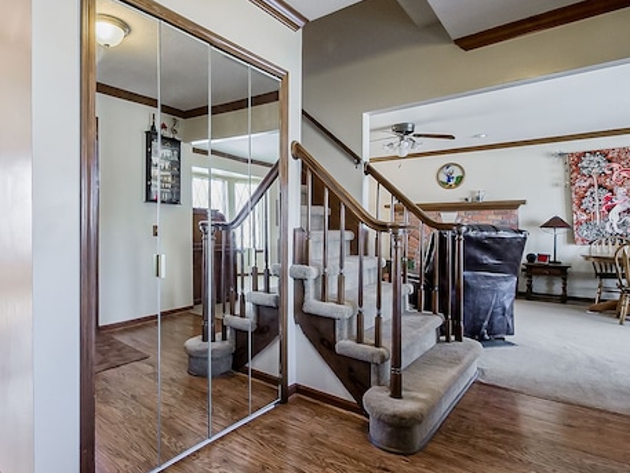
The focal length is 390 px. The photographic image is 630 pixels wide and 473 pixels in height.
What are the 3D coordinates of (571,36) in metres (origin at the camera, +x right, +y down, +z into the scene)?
(1.66, -1.32, 2.85)

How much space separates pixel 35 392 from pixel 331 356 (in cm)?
158

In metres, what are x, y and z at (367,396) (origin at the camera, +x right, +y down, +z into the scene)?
(0.26, 0.85, 2.11)

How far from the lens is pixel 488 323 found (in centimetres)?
406

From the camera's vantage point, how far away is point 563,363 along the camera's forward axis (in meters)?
3.48

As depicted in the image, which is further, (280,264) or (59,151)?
(280,264)

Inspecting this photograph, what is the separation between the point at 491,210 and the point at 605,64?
4.64 meters

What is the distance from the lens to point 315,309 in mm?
2397

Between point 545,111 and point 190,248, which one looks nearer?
point 190,248

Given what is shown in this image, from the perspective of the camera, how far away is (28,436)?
1.23 metres

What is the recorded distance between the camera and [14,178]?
1299 mm

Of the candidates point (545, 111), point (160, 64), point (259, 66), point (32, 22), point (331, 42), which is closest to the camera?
point (32, 22)

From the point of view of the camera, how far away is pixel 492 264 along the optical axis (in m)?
4.68

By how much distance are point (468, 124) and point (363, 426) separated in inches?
200

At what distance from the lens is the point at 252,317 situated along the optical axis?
7.73 ft

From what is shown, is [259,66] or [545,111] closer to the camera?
[259,66]

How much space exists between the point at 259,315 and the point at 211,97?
1.30m

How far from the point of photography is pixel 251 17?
7.21 feet

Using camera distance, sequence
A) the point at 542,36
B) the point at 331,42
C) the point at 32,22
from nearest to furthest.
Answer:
the point at 32,22 → the point at 542,36 → the point at 331,42

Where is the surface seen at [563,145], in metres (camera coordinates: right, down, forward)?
(3.92, -1.46, 6.92)

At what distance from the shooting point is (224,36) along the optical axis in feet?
6.60

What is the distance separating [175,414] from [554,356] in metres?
3.28

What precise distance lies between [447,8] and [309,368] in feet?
8.21
